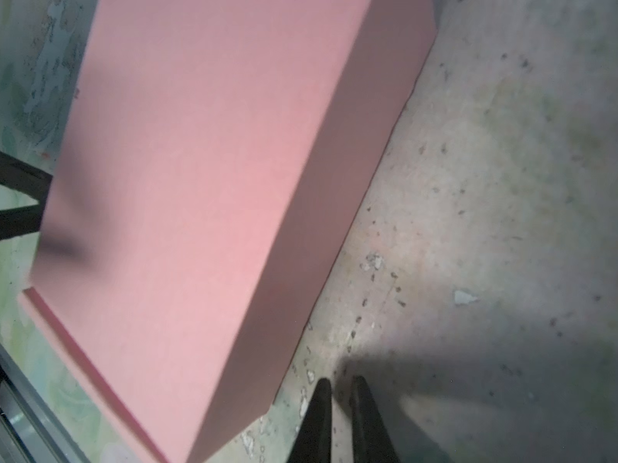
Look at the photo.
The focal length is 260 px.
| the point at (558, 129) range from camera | 2.7 in |
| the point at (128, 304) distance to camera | 3.6 in |
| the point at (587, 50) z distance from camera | 2.6 in |
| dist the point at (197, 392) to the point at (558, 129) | 4.9 in |
